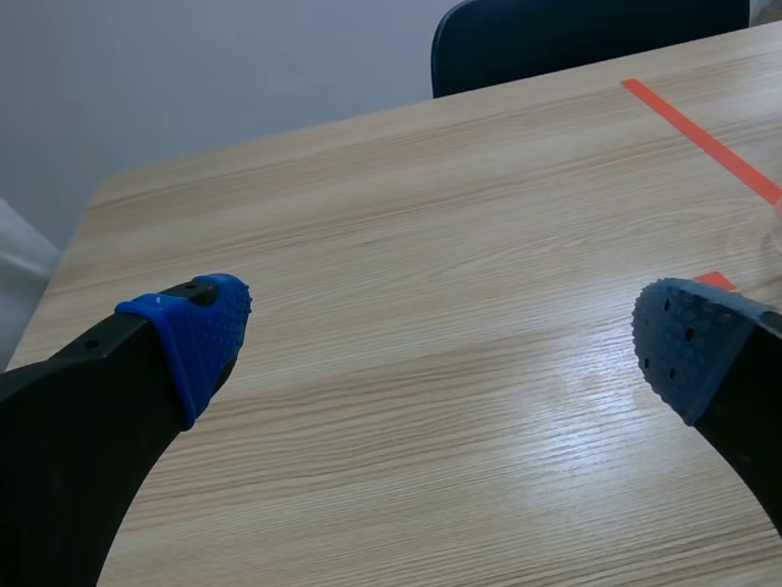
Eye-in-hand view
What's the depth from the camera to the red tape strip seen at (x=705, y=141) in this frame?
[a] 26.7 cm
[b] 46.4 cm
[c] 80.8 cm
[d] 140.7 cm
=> [b]
